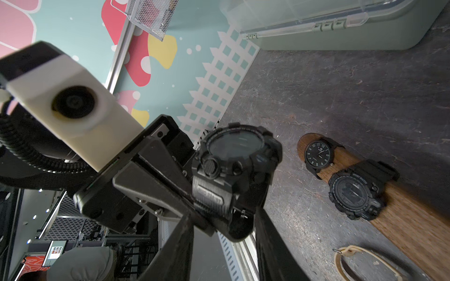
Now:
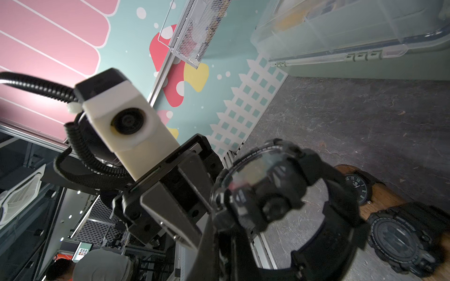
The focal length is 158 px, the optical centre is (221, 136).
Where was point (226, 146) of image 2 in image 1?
[201, 125]
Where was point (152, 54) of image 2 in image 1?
[106, 22]
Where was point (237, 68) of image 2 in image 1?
[208, 42]
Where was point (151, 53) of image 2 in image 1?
[105, 22]
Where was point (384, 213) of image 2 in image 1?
[343, 172]
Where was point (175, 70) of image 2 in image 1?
[138, 43]
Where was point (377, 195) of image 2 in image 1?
[338, 157]
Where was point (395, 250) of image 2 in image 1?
[351, 201]
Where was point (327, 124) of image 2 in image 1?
[297, 97]
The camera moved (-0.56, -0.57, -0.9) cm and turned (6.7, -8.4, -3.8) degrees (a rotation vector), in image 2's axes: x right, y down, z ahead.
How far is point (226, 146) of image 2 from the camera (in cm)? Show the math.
Match in image 1: (201, 125)
Lens distortion: small
With the camera's turn undone = (201, 125) rotated by (-6.7, 8.4, 3.8) degrees = (224, 143)
Parallax in y = 143 - 146 = -3 px, too small to triangulate
Depth: about 78.4 cm
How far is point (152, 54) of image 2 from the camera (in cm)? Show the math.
Match in image 1: (106, 22)
Lens distortion: small, but non-square pixels can throw off triangulation
Depth: about 57.8 cm
